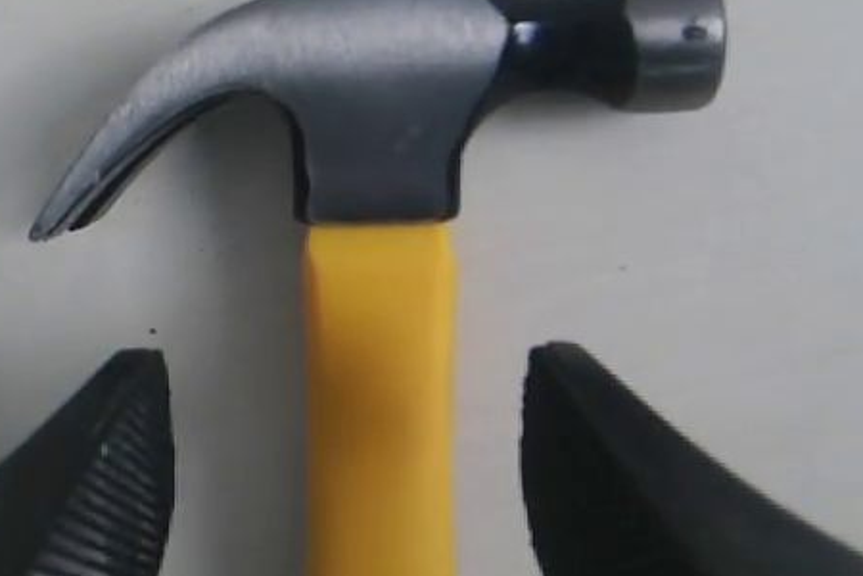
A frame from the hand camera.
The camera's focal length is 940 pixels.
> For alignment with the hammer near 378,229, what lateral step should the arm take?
0.2 in to the right
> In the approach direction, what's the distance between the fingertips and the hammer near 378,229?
1.3 in
